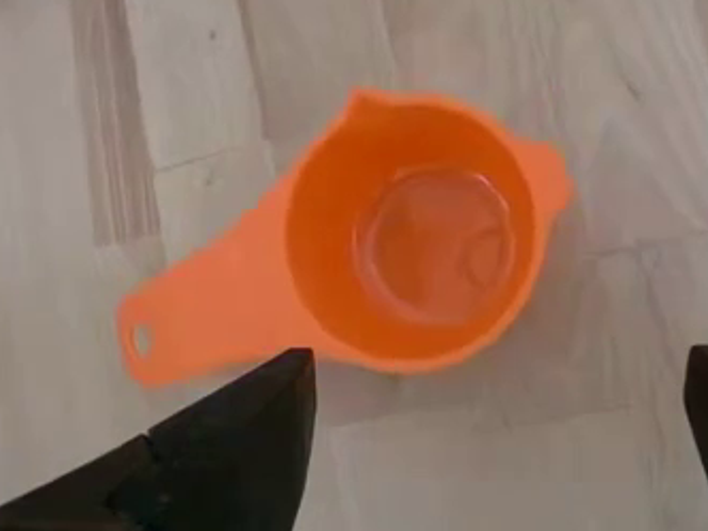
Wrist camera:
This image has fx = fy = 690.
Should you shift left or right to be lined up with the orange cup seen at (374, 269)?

left

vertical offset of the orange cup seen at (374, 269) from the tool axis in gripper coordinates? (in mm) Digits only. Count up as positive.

-24

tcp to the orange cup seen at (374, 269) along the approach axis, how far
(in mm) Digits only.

105

